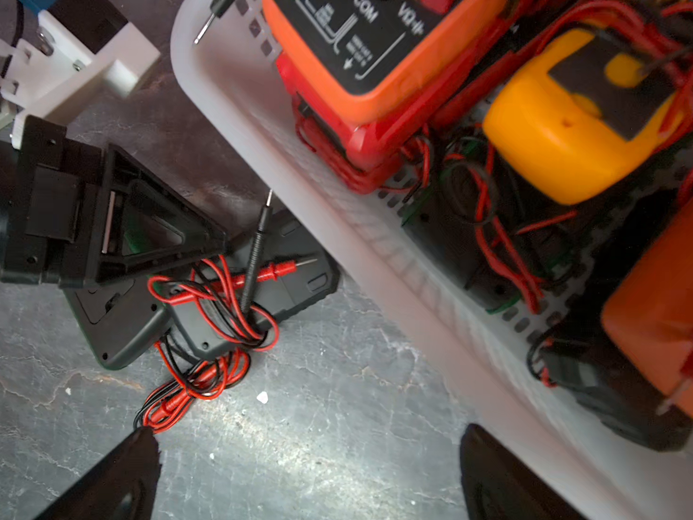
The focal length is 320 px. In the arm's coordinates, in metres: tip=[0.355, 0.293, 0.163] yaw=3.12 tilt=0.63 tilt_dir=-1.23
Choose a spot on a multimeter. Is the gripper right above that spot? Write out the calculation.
Multimeter: pixel (298, 276)
Going straight down, the gripper lands at: (354, 362)
Gap right in the image ≈ -0.034 m
Gap up in the image ≈ 0.058 m
Image right, in the arm's axes = (cos(yaw), sin(yaw)) = (cos(3.12), sin(3.12)) = (-1.000, 0.022)
Image up, in the arm's axes = (-sin(yaw), cos(yaw)) = (-0.022, -1.000)
Move = gap right × image right + gap up × image up = -0.034 × (-1.000, 0.022) + 0.058 × (-0.022, -1.000) = (0.033, -0.059) m
Goal = tip + move = (0.355, 0.293) + (0.033, -0.059) = (0.388, 0.234) m
Distance to move = √(0.033² + (-0.059)²) = 0.068 m
Lined up (within 0.02 m)? 0.068 ≥ 0.02, so no
